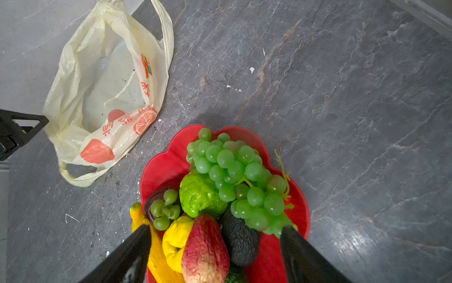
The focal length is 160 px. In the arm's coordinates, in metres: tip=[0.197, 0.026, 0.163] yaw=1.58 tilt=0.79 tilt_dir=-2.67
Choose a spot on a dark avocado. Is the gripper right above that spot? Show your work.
Dark avocado: at (240, 237)
Where the gripper would land: (244, 210)
Gap right in the picture ≈ -0.012 m
Gap up in the picture ≈ -0.033 m
Picture right, in the arm's axes = (cos(yaw), sin(yaw)) = (cos(1.58), sin(1.58)) = (-0.009, 1.000)
Picture up, in the arm's axes = (-sin(yaw), cos(yaw)) = (-1.000, -0.009)
Move = gap right * picture right + gap up * picture up = -0.012 * (-0.009, 1.000) + (-0.033) * (-1.000, -0.009) = (0.033, -0.012) m
Goal = tip + move = (0.197, 0.026) + (0.033, -0.012) = (0.230, 0.014) m
Distance to move = sqrt(0.033^2 + (-0.012)^2) = 0.035 m
Lined up (within 0.02 m)? 0.035 >= 0.02, so no
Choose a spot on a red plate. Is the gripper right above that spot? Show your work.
Red plate: at (167, 168)
Where the gripper would land: (244, 210)
Gap right in the picture ≈ -0.144 m
Gap up in the picture ≈ 0.046 m
Picture right, in the arm's axes = (cos(yaw), sin(yaw)) = (cos(1.58), sin(1.58)) = (-0.009, 1.000)
Picture up, in the arm's axes = (-sin(yaw), cos(yaw)) = (-1.000, -0.009)
Move = gap right * picture right + gap up * picture up = -0.144 * (-0.009, 1.000) + 0.046 * (-1.000, -0.009) = (-0.045, -0.144) m
Goal = tip + move = (0.197, 0.026) + (-0.045, -0.144) = (0.152, -0.118) m
Distance to move = sqrt((-0.045)^2 + (-0.144)^2) = 0.151 m
Lined up (within 0.02 m)? 0.151 >= 0.02, so no
